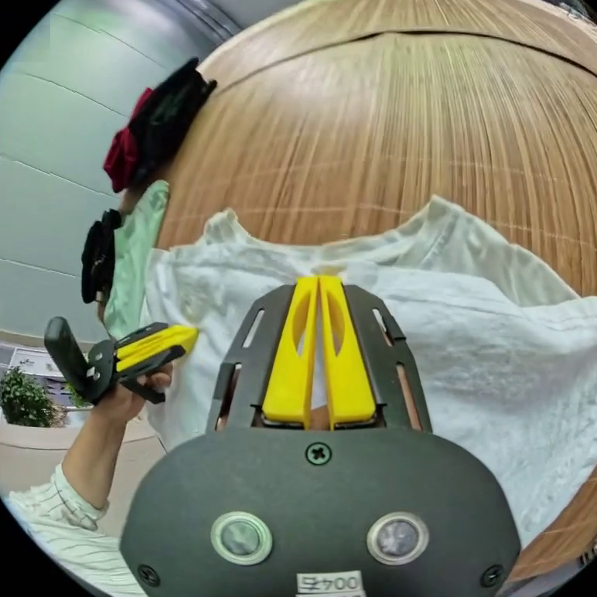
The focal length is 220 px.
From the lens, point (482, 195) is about 15.6 centimeters away.
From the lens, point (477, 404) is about 13.1 centimeters away.
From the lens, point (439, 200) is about 16.8 centimeters away.
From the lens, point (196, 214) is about 42.3 centimeters away.
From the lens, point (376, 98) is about 22.8 centimeters away.
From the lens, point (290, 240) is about 27.4 centimeters away.
